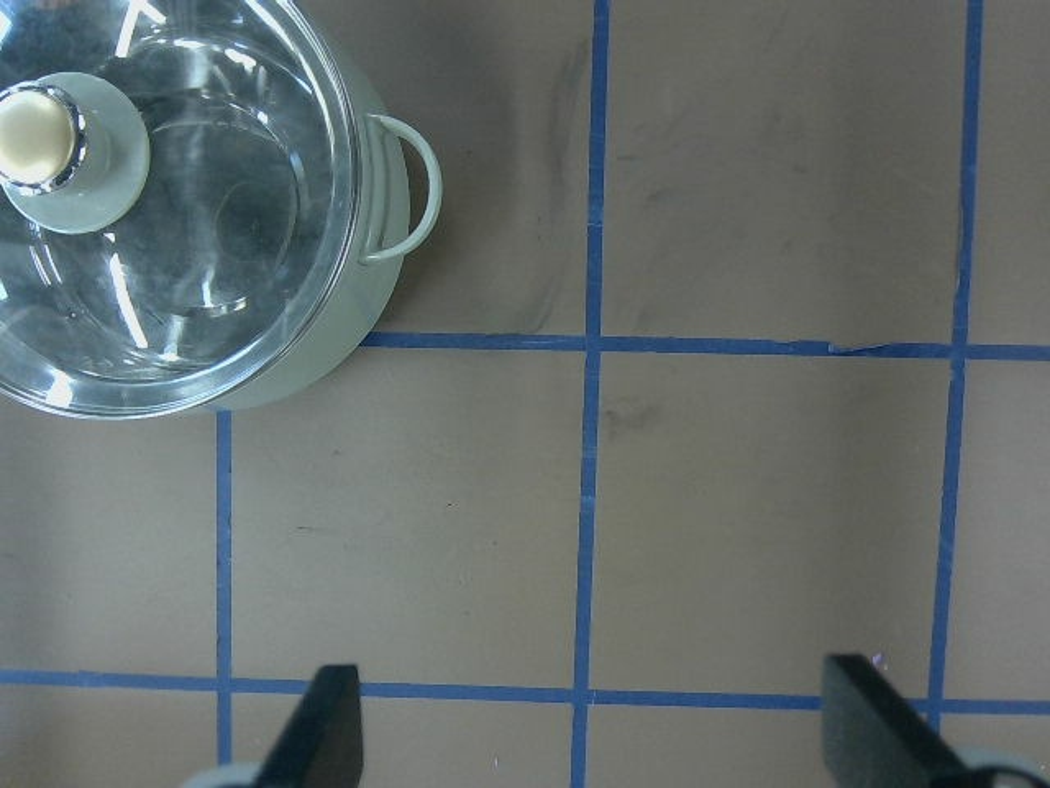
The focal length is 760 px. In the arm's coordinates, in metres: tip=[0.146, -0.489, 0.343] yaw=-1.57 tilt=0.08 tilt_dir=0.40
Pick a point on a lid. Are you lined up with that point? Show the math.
Lid: at (181, 184)
Where the gripper would land: (566, 472)
Error right in the picture: about -0.189 m
Error up in the picture: about 0.161 m
Picture right, in the arm's axes = (cos(yaw), sin(yaw)) = (cos(-1.57), sin(-1.57)) = (0.001, -1.000)
Picture up, in the arm's axes = (-sin(yaw), cos(yaw)) = (1.000, 0.001)
Move = error right * picture right + error up * picture up = -0.189 * (0.001, -1.000) + 0.161 * (1.000, 0.001) = (0.161, 0.189) m
Target = tip + move = (0.146, -0.489) + (0.161, 0.189) = (0.307, -0.300) m
Distance to move = sqrt(0.161^2 + 0.189^2) = 0.248 m
Lined up (within 0.02 m)? 0.248 >= 0.02, so no
